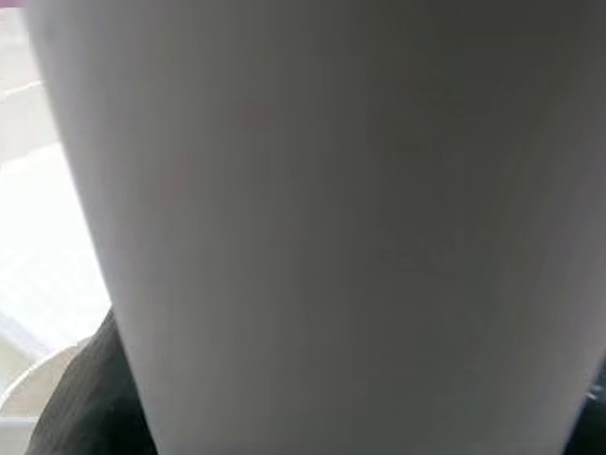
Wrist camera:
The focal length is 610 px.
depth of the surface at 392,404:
6.6 cm
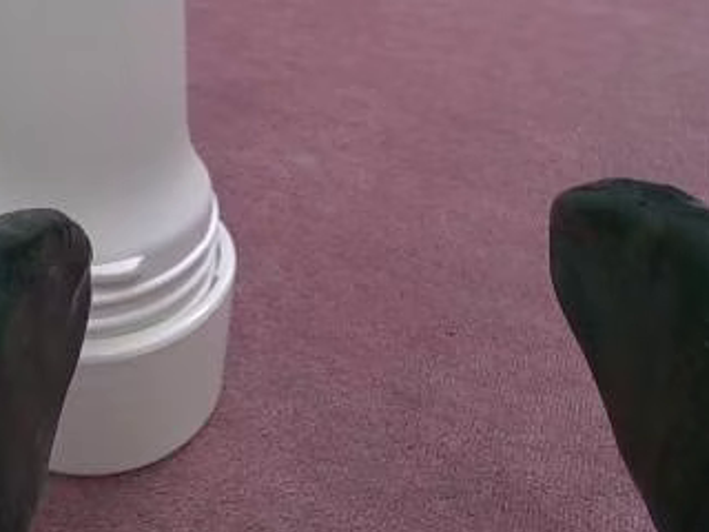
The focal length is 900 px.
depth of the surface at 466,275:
23.7 cm
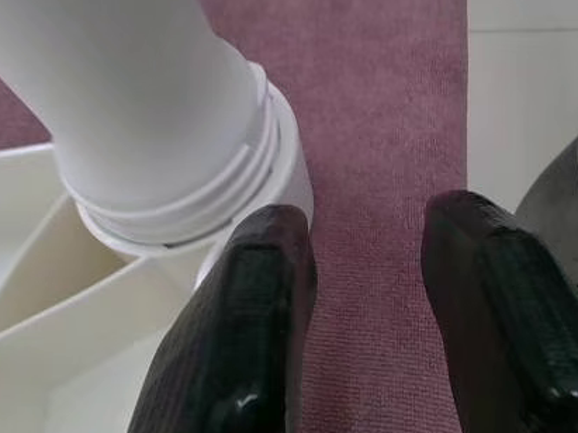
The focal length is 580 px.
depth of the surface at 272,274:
7.4 cm
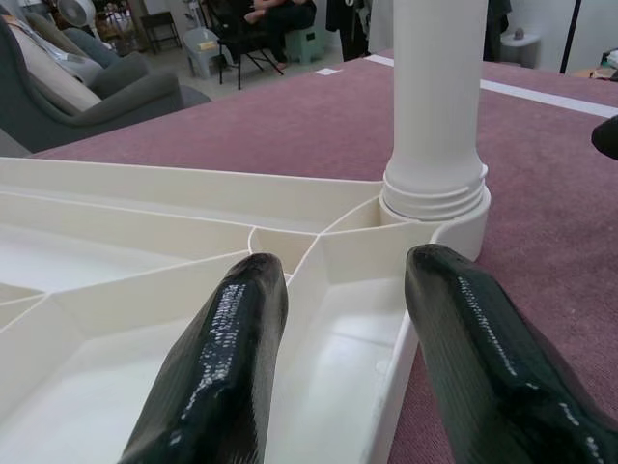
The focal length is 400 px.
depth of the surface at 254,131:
43.6 cm
